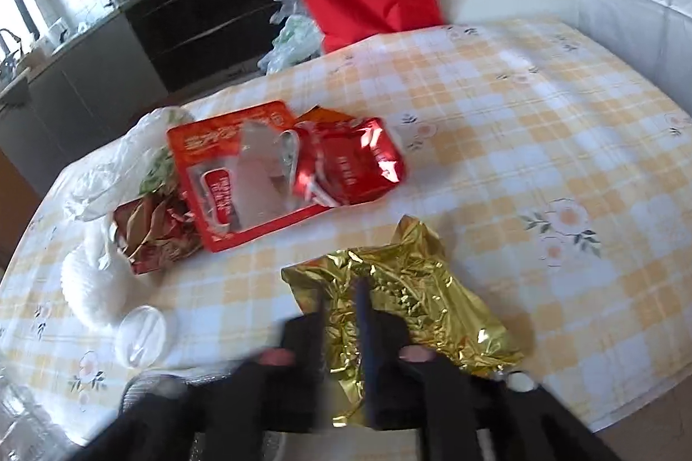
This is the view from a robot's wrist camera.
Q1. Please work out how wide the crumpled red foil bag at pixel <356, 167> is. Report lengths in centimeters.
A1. 8.8cm

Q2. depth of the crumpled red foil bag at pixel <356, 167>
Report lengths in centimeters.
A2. 28.1cm

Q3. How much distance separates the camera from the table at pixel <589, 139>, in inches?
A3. 11.1in

